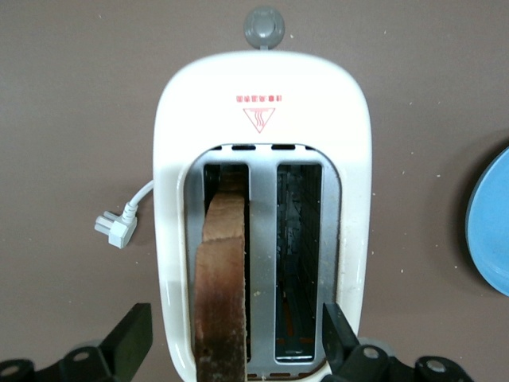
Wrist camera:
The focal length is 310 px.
How much reach is still needed along the approach axis to get level with the toaster at pixel (262,103)? In centimeters, please. Format: JSON
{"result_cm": 0.7}

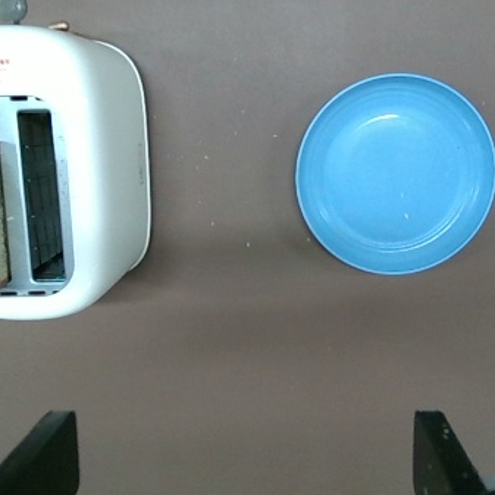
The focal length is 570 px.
How much reach is still needed along the approach axis to get level with the toaster at pixel (96,171)? In centimeters, please. Format: JSON
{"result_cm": 26.8}

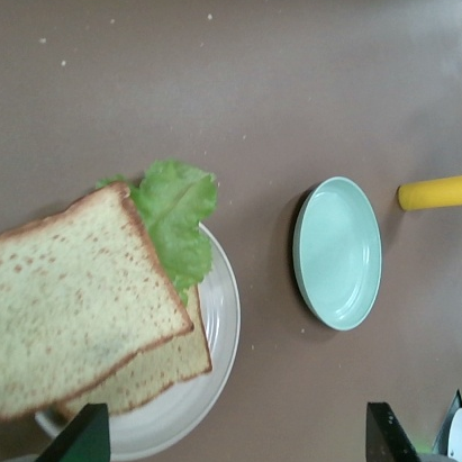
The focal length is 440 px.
How much reach is still needed along the approach axis to get level with the top slice at pixel (39,310)? In centimeters, please. Format: JSON
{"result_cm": 10.7}

